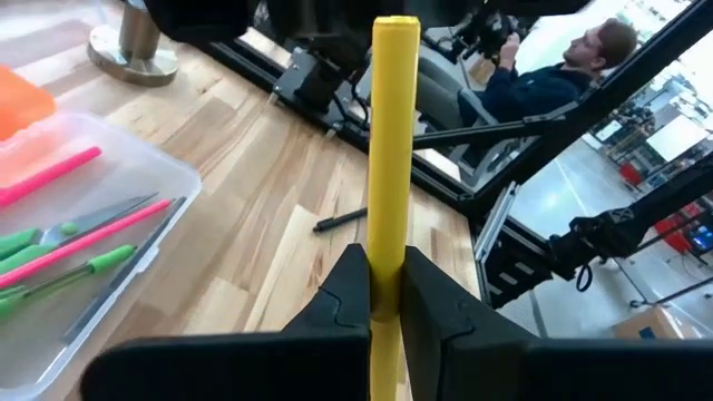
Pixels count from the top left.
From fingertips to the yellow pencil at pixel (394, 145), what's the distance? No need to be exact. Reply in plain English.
Distance from the claw tips to the yellow pencil is estimated at 4 cm.
